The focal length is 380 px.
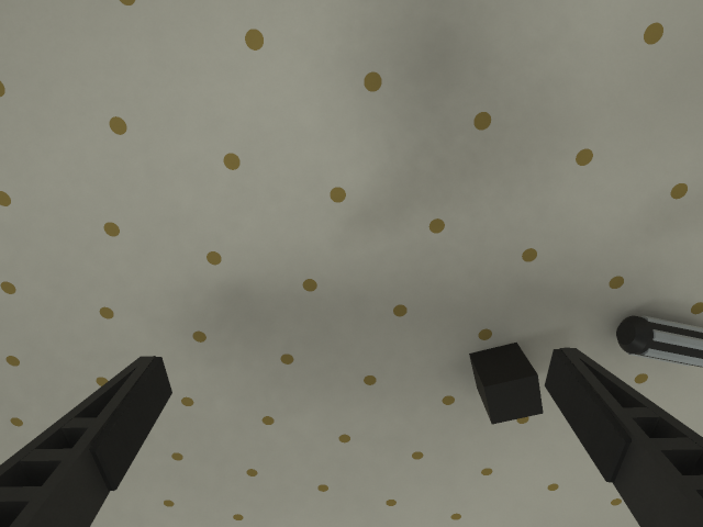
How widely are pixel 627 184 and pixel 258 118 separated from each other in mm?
138

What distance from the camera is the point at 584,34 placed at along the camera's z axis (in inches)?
4.79

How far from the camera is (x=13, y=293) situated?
0.532 feet

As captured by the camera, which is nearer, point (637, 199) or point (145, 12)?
point (145, 12)

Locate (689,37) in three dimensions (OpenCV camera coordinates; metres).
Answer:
(0.109, -0.073, 0.122)

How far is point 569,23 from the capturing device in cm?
12.1

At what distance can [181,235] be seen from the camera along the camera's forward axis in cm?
15.1

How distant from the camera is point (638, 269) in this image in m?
0.16

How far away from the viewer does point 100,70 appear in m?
0.13

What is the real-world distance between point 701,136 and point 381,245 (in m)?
0.12

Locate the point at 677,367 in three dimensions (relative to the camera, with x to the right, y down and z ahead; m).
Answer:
(0.152, 0.048, 0.177)

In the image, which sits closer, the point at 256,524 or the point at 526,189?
the point at 526,189

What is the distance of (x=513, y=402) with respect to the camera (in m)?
0.16

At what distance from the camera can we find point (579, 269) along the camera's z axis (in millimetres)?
156

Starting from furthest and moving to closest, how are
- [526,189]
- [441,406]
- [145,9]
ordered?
[441,406] > [526,189] > [145,9]

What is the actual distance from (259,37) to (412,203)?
0.251 feet

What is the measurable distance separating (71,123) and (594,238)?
0.20 meters
